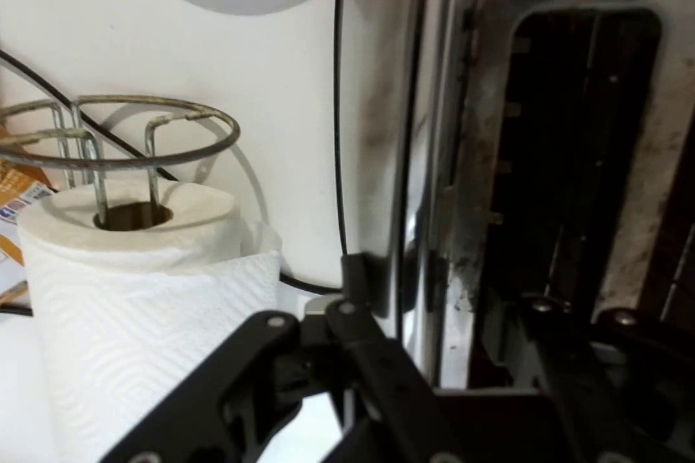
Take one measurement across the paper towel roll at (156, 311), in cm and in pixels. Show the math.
True size ≈ 13.5 cm
Opposite edges: (39, 333), (276, 290)
Size in pixels = √((276 - 39)² + (333 - 290)²) = 241 px
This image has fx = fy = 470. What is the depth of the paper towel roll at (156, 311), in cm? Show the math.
Depth = focal length × true size / size in pixels = 470 × 13.5 / 241 = 26.3 cm
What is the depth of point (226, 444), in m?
0.083
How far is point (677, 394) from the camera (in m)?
0.103
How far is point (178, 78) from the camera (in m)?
0.297
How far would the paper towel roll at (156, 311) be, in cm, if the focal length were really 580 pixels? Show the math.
Depth = focal length × true size / size in pixels = 580 × 13.5 / 241 = 32.5 cm
